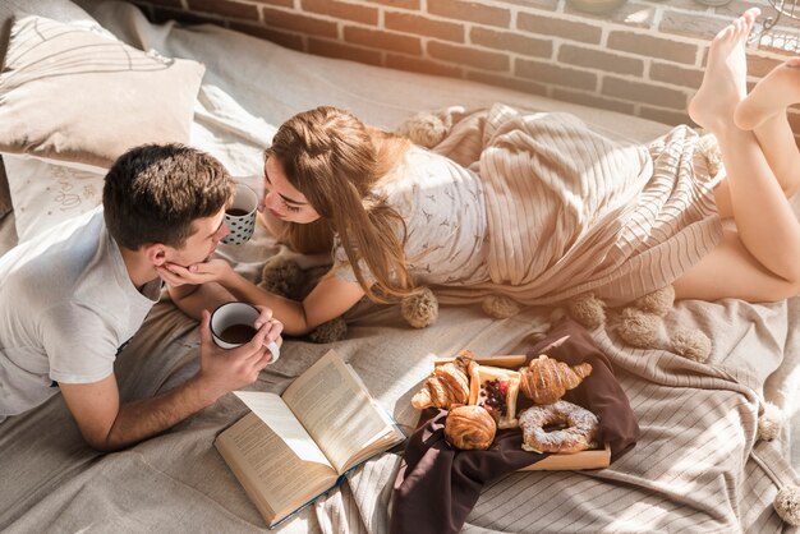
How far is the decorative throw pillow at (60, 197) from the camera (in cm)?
197.8
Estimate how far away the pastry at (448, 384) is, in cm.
166.8
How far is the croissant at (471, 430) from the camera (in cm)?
159.2
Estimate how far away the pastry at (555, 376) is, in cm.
164.6
